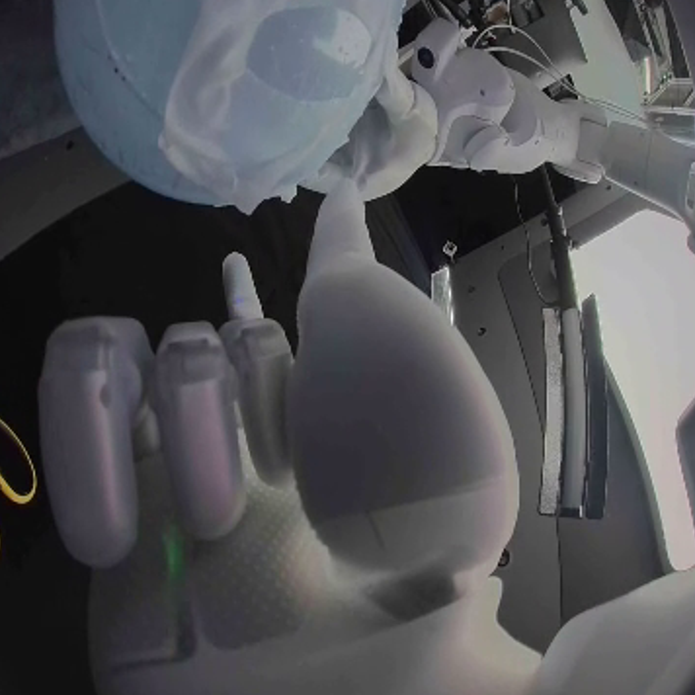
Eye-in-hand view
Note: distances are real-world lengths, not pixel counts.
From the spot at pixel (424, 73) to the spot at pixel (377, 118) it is 6.3cm.
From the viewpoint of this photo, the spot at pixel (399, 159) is 22.2cm away.
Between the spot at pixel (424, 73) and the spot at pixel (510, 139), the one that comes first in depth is the spot at pixel (424, 73).
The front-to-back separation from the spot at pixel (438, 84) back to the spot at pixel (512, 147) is 3.8cm.
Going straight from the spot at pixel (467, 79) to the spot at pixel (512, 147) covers 8.6cm.
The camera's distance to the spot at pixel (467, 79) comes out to 18.4cm.
